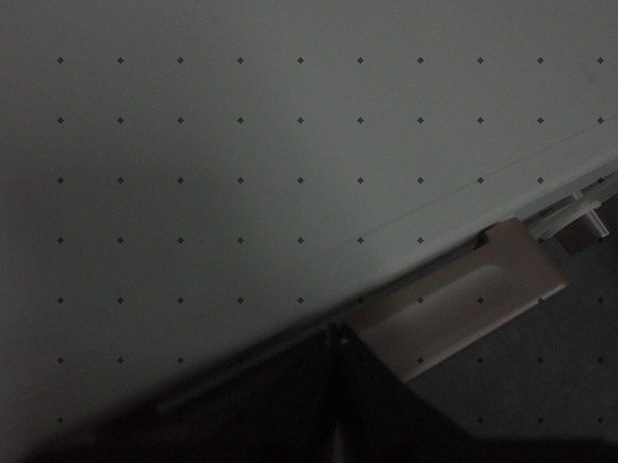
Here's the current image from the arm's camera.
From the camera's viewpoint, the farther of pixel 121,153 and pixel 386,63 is pixel 386,63.
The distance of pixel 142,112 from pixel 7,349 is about 7 cm.
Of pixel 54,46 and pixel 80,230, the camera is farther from pixel 54,46.
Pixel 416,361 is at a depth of 14 cm.
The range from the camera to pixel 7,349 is 13 cm.
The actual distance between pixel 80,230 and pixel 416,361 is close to 10 cm.
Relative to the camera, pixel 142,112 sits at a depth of 15 cm.
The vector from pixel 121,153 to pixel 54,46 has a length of 4 cm.
